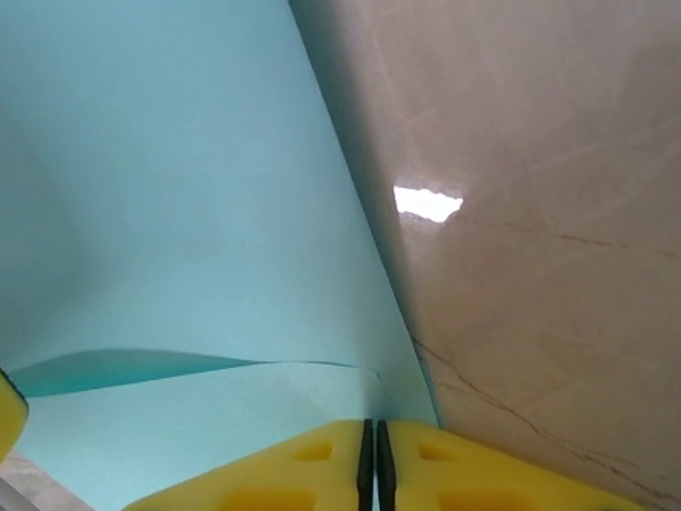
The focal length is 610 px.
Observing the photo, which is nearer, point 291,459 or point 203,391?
point 291,459

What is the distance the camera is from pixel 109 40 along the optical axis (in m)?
0.086

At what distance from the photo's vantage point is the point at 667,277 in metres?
0.057

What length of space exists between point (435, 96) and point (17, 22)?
73 millimetres

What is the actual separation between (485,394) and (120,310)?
74 mm

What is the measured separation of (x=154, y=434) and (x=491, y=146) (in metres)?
0.106

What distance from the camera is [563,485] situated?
0.222ft

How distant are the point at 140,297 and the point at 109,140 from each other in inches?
1.22

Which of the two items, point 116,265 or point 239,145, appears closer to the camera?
point 239,145

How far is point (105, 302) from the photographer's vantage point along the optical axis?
12.1 centimetres

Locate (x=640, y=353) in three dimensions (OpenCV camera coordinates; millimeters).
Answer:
(32, 10, 63)

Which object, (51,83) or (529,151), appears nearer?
(529,151)

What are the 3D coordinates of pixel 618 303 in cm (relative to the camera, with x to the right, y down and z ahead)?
(2.9, 0.5, 6.2)

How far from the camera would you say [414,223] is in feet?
0.240

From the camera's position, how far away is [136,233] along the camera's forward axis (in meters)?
0.105

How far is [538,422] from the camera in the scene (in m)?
0.076

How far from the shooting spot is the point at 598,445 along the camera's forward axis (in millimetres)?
72
